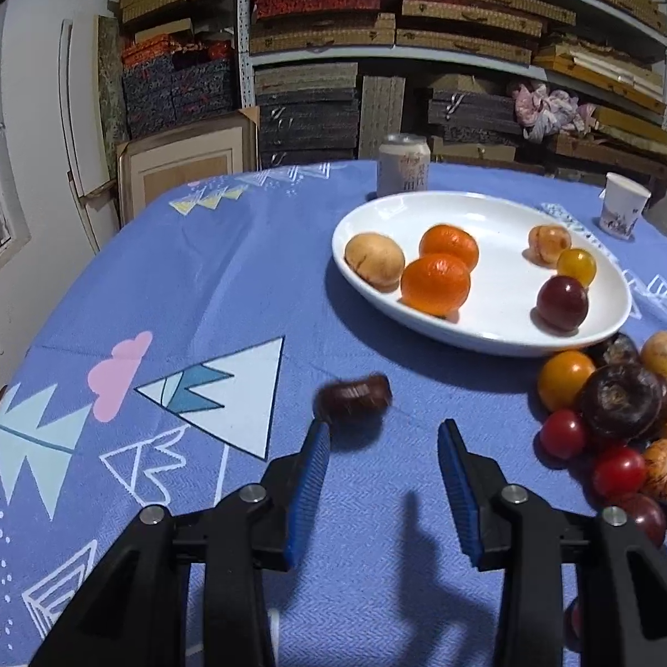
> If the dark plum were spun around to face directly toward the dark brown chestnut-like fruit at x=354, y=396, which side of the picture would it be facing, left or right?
Left.
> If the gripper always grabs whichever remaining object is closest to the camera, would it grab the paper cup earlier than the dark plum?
No.
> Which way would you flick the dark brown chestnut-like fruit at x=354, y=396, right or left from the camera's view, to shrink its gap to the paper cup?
Right.
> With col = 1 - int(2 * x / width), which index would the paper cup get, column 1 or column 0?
Column 0.
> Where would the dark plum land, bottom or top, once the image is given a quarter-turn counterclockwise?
Top.
